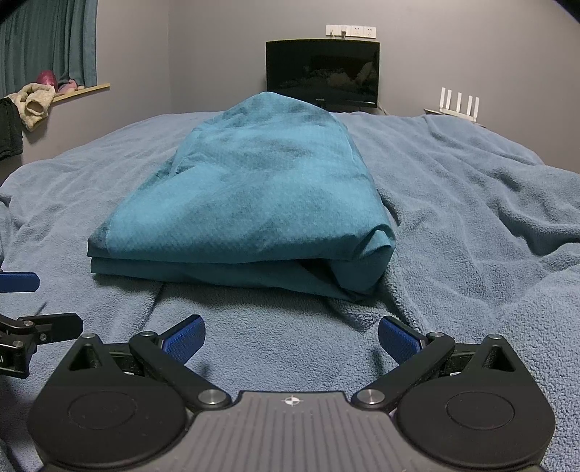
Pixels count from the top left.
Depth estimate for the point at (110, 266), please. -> Approximately 21.6 cm
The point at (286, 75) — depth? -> Approximately 164.6 cm
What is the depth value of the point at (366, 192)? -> Approximately 21.9 cm
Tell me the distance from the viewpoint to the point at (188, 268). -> Approximately 21.2 cm
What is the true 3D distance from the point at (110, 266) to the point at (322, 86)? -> Approximately 188.3 cm
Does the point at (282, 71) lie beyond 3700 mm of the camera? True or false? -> False
